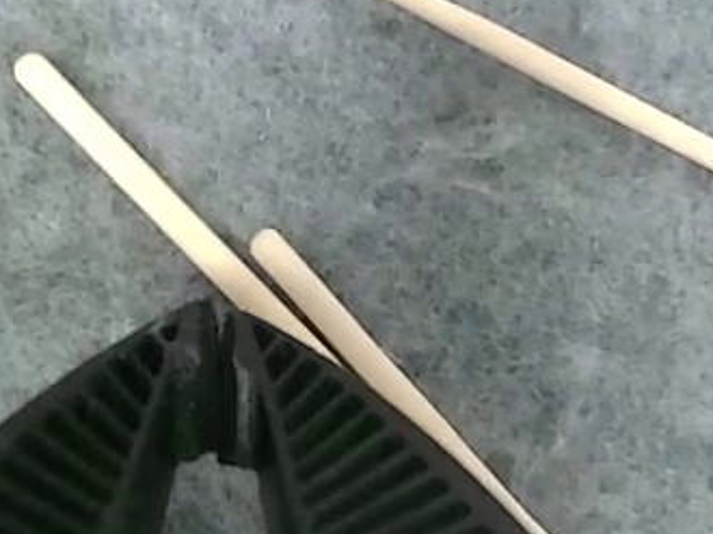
Q: Hey, which is nearer the camera, the spot at pixel (85,334) or the spot at pixel (368,476)? Use a full sentence.
A: Comparing the spot at pixel (85,334) and the spot at pixel (368,476), the smaller distance from the camera belongs to the spot at pixel (368,476).
Q: How far is the spot at pixel (331,212) to the spot at pixel (9,184)? Use cm. Use a full sentence.
A: Measured point to point, the spot at pixel (331,212) and the spot at pixel (9,184) are 5.3 cm apart.
Q: Give the 3D distance separating the spot at pixel (368,476) and the spot at pixel (52,107). Use cm. Use a full sentence.
A: The distance from the spot at pixel (368,476) to the spot at pixel (52,107) is 8.2 cm.
